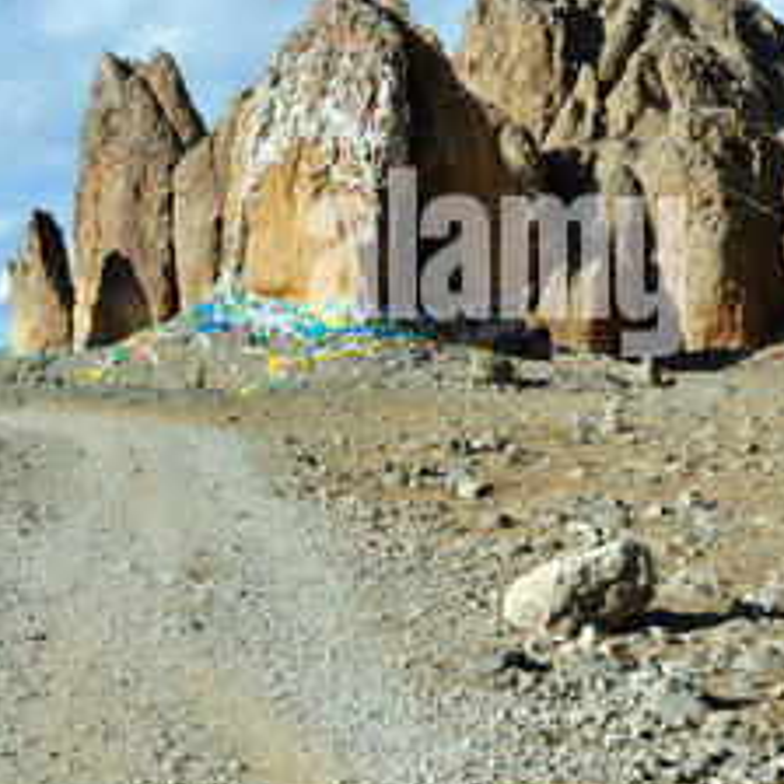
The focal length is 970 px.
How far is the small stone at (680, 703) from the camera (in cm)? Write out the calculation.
Edge pixels: (641, 701), (711, 709)
True size: about 35.8 cm
Size in the image = sqrt((711 - 641)^2 + (709 - 701)^2) = 70 px
Distance from the camera = focal length * true size / size in the image = 970 * 35.8 / 70 = 496.1 cm
